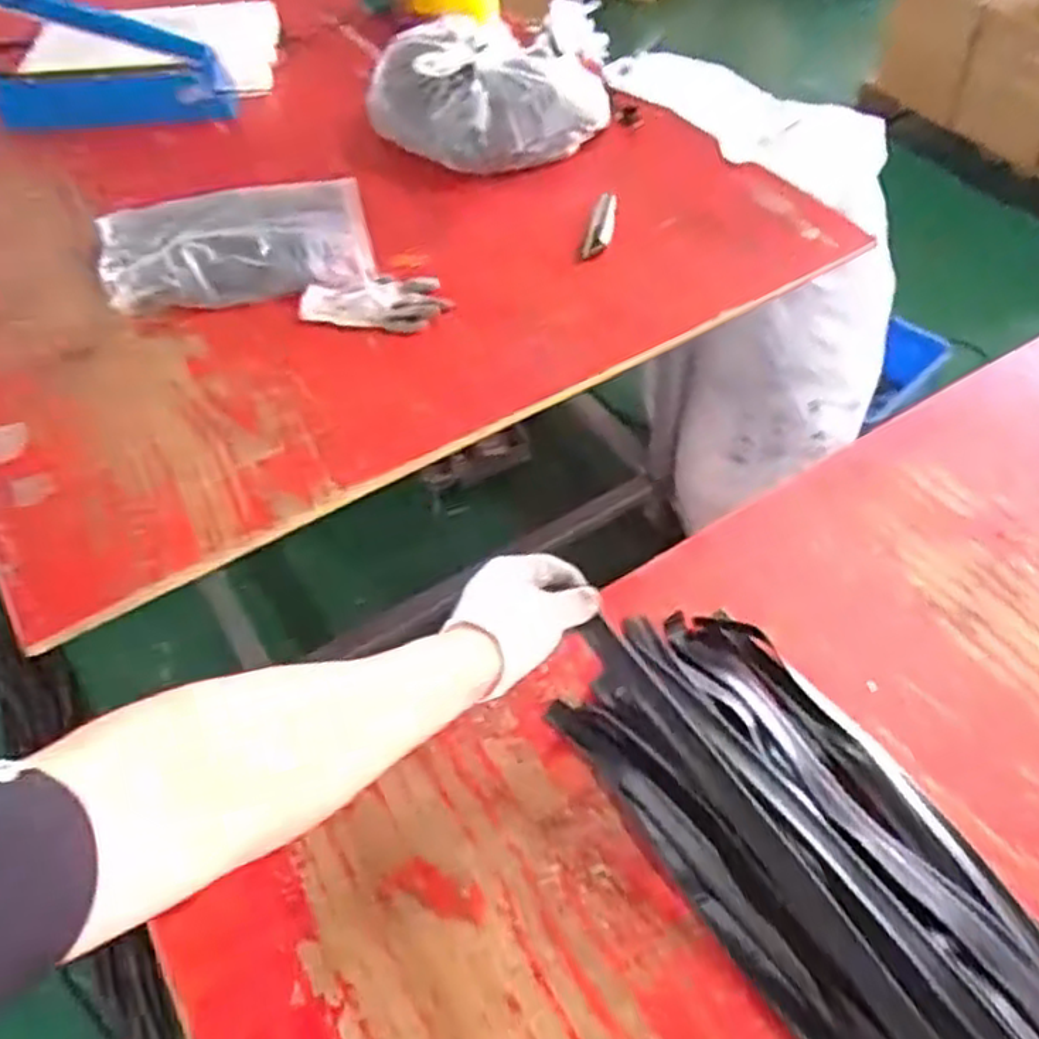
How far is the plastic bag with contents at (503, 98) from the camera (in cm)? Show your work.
Edges: (366, 114), (605, 81)
Actual span ~ 40.9 cm
Apparent span = sqrt((605 - 366)**2 + (114 - 81)**2) = 241 px
Focal length ~ 890 px
Distance = focal length * actual span / apparent span = 890 * 40.9 / 241 = 151.0 cm
